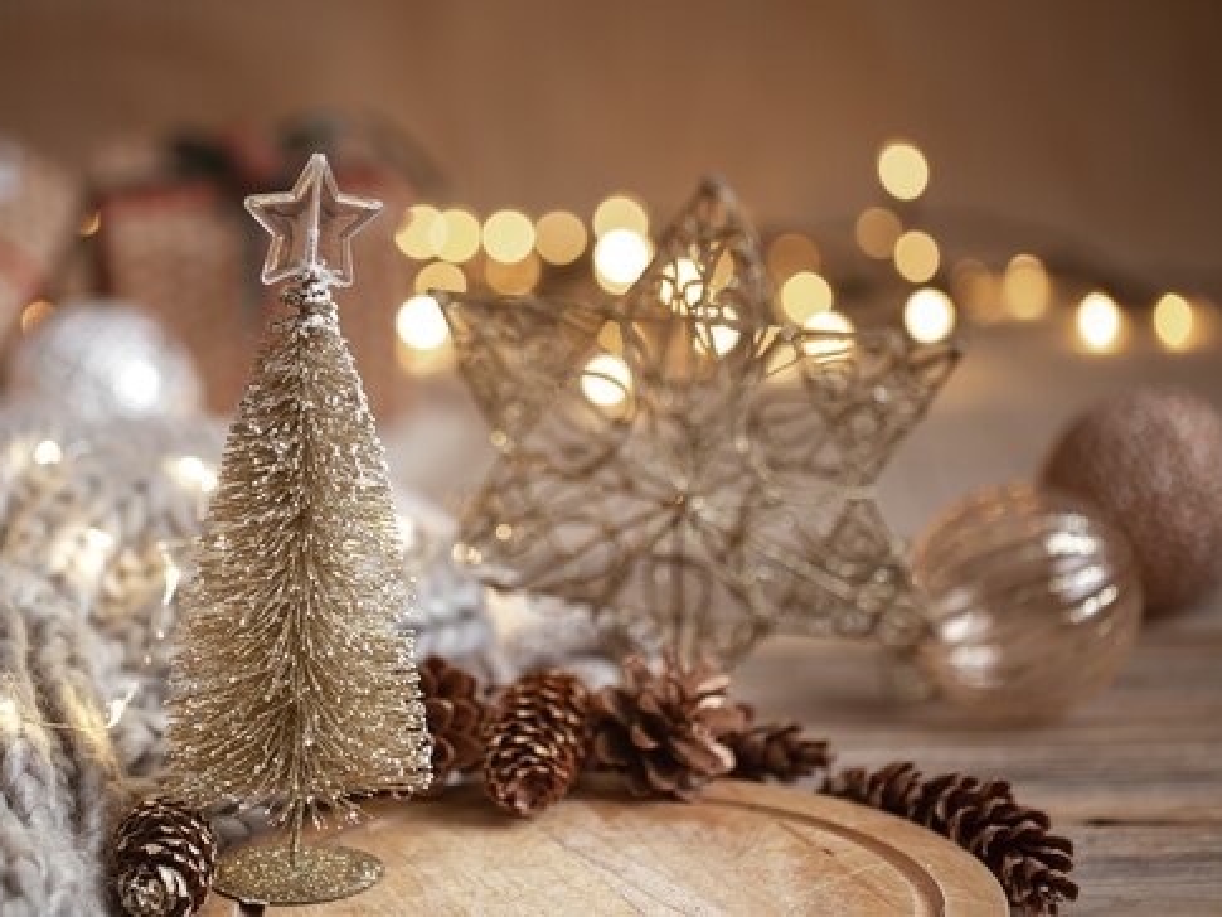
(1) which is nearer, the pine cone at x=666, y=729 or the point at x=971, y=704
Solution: The pine cone at x=666, y=729 is closer to the camera.
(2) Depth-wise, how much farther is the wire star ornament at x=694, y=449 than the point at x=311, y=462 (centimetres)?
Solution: 18.2 centimetres farther.
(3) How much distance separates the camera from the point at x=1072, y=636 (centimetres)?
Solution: 91.7 centimetres or so.
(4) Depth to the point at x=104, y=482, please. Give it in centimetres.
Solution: Around 86.9 centimetres.
